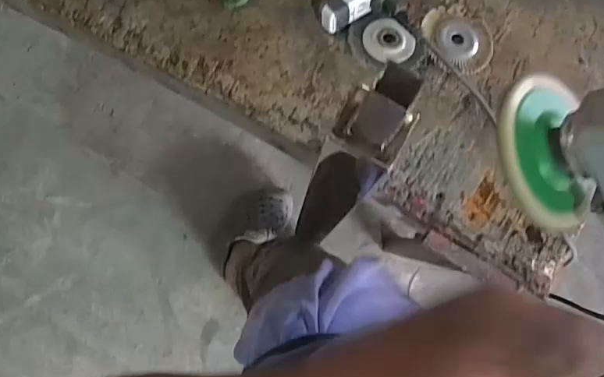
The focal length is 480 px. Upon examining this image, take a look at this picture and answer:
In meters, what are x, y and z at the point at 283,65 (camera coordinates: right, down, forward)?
(-0.023, -0.140, 0.537)

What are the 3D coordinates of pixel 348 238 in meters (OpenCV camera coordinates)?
(0.127, 0.134, 1.293)

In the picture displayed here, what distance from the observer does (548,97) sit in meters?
0.27

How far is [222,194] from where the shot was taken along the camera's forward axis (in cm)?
126.5

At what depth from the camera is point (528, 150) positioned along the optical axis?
0.26m

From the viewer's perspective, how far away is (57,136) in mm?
1245

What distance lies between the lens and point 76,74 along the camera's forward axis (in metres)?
1.26

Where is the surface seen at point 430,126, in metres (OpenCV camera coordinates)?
(0.147, -0.075, 0.545)

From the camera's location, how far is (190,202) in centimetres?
126.8

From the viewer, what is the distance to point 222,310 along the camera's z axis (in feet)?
4.17

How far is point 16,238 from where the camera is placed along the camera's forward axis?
4.032ft

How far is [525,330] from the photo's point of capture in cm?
12.1
